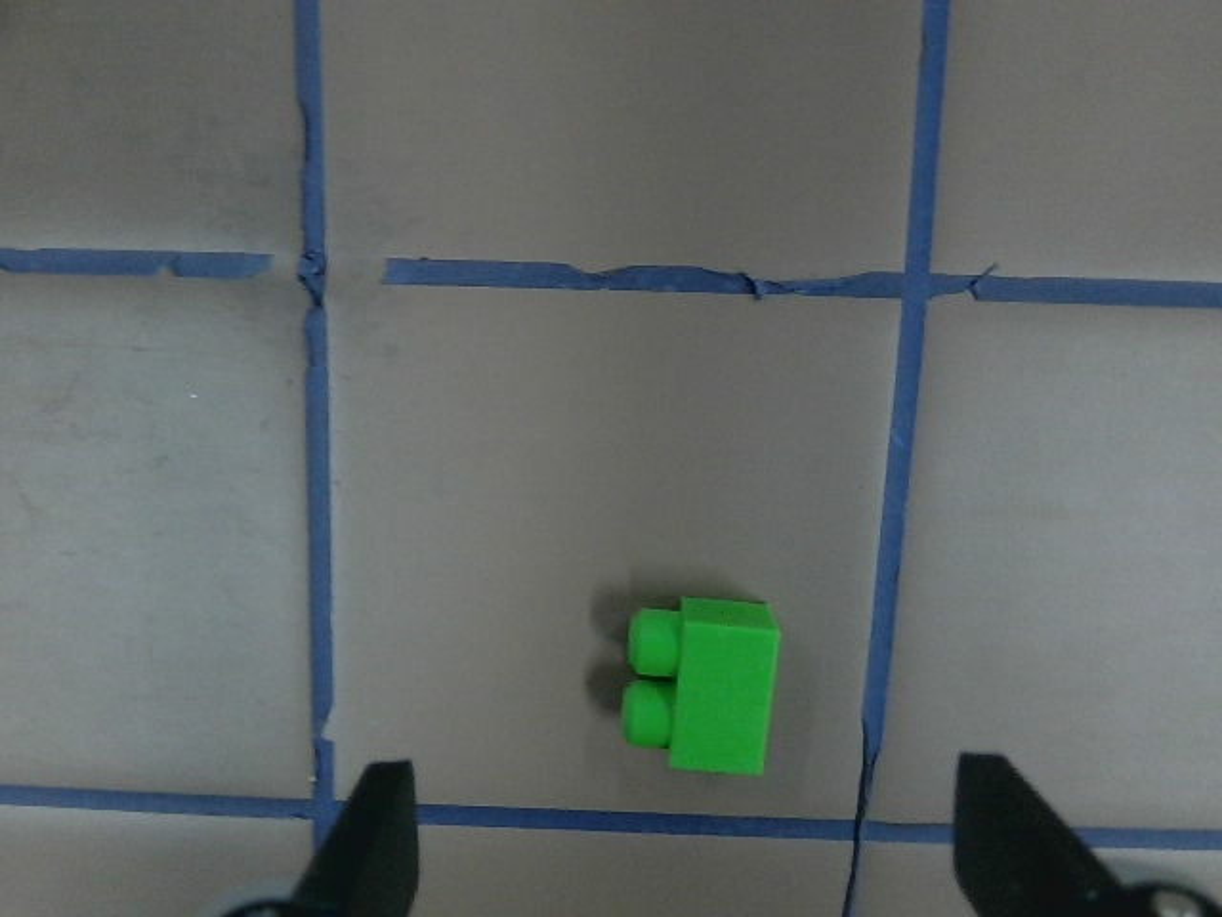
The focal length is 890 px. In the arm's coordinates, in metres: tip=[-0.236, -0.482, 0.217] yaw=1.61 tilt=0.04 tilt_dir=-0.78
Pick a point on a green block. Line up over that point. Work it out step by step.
Green block: pixel (707, 654)
Where the gripper would land: (658, 526)
Gap right in the image ≈ 0.018 m
Gap up in the image ≈ -0.045 m
Image right, in the arm's axes = (cos(yaw), sin(yaw)) = (cos(1.61), sin(1.61)) = (-0.039, 0.999)
Image up, in the arm's axes = (-sin(yaw), cos(yaw)) = (-0.999, -0.039)
Move = gap right · image right + gap up · image up = 0.018 · (-0.039, 0.999) + (-0.045) · (-0.999, -0.039) = (0.044, 0.020) m
Goal = tip + move = (-0.236, -0.482) + (0.044, 0.020) = (-0.192, -0.462) m
Distance to move = √(0.044² + 0.020²) = 0.048 m
Lined up already (within 0.02 m)? 0.048 ≥ 0.02, so no
